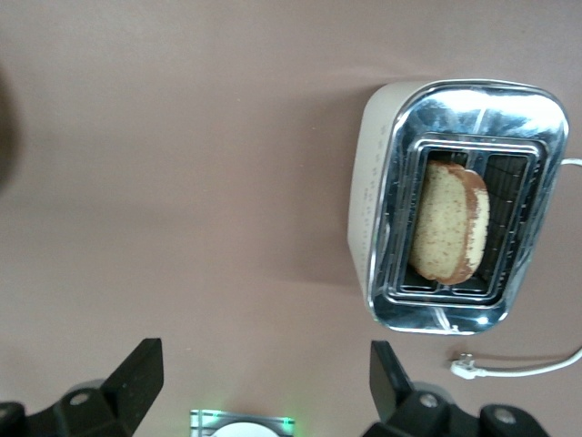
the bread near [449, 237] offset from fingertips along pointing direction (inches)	5.4
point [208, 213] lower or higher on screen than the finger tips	higher
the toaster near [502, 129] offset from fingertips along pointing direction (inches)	5.4
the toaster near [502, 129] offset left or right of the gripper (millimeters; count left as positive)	-185
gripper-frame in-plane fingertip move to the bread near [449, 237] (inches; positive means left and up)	[-5.7, 1.2]
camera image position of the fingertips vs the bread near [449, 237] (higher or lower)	lower
